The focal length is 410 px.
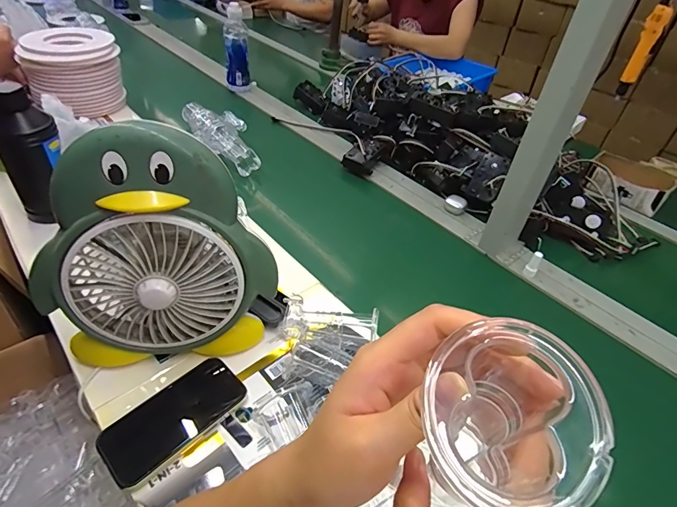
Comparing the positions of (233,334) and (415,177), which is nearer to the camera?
(233,334)

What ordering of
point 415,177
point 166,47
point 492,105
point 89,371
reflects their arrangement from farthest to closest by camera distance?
point 166,47, point 415,177, point 492,105, point 89,371

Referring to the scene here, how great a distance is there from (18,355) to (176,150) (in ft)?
1.710

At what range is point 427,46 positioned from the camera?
1.437 meters

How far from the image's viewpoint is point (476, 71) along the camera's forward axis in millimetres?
1351

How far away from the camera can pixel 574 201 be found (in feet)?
2.723

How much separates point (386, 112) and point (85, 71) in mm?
733

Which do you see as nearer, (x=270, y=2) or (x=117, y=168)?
(x=117, y=168)

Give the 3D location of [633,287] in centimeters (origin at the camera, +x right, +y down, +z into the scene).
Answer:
(72.9, 8.4, 99.5)

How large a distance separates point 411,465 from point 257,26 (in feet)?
6.986

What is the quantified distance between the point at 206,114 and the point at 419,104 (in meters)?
0.500

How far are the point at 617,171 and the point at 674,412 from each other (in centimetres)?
59.7

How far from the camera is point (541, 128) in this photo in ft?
1.961

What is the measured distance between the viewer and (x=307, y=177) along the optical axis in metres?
1.003

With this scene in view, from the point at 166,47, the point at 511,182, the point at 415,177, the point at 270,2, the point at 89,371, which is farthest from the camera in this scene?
the point at 270,2

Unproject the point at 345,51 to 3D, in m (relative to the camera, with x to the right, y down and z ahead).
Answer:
(0.025, -0.739, 1.448)

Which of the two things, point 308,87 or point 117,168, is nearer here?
point 117,168

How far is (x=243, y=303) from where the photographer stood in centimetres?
50.8

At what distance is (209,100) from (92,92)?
42.2cm

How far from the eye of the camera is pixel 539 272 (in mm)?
725

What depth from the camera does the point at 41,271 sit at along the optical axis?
1.416 feet

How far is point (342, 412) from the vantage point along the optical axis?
192 millimetres

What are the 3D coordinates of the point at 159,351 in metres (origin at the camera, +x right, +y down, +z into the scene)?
(-0.220, 0.121, 0.509)
